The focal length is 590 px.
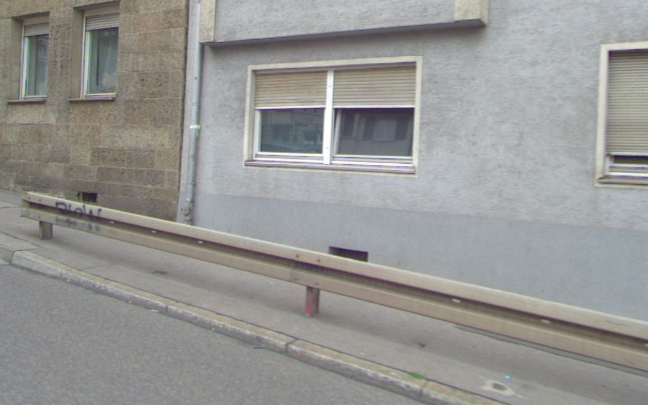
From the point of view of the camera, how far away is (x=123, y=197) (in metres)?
9.35

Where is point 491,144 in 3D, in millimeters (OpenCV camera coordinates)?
(1808, -612, 6289)

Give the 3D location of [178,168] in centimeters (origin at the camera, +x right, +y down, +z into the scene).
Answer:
(-217, -49, 872)

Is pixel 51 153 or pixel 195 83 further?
pixel 51 153

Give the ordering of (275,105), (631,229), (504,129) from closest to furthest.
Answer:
(631,229)
(504,129)
(275,105)

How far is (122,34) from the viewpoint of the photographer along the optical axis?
927cm

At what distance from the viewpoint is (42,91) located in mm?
11445

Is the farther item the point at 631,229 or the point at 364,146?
the point at 364,146

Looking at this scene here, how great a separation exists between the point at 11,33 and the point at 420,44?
835 cm

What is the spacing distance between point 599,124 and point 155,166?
623 centimetres

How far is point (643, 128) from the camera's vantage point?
5610 mm

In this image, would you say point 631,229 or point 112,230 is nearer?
point 631,229

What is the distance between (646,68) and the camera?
5.57 meters

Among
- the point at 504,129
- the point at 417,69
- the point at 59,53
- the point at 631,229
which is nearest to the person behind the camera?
the point at 631,229

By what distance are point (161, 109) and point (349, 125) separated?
3.19 meters

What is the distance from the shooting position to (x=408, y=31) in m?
6.74

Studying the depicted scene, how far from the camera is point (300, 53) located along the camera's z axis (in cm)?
755

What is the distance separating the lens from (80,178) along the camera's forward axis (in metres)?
9.93

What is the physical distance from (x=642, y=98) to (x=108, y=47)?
860 centimetres

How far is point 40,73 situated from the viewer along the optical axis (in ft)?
37.6

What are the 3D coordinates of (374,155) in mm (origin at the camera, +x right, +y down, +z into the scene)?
(623, -570, 7224)

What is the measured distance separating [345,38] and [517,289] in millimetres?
3501

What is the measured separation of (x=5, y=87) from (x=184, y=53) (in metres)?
4.67
